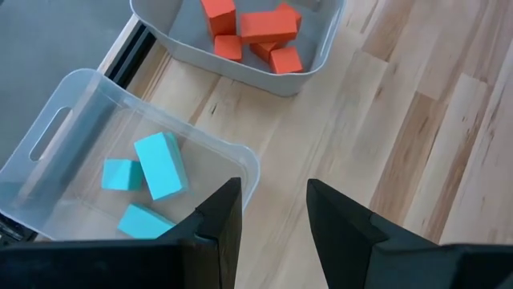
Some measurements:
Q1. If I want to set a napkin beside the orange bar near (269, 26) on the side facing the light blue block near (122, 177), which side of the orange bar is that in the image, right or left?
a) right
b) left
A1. b

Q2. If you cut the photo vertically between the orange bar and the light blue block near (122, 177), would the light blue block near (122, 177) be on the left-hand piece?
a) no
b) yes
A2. b

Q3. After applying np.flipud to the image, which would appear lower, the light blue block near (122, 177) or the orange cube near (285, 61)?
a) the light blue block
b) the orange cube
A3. b

